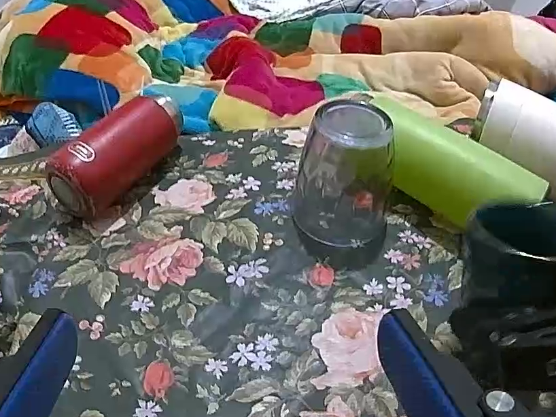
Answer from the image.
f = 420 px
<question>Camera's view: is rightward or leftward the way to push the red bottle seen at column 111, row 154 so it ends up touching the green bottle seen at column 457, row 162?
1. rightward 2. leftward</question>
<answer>1.</answer>
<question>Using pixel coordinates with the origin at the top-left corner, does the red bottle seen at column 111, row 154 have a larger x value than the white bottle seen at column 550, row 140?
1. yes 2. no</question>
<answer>2.</answer>
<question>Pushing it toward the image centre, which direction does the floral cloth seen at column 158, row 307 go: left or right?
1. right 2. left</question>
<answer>1.</answer>
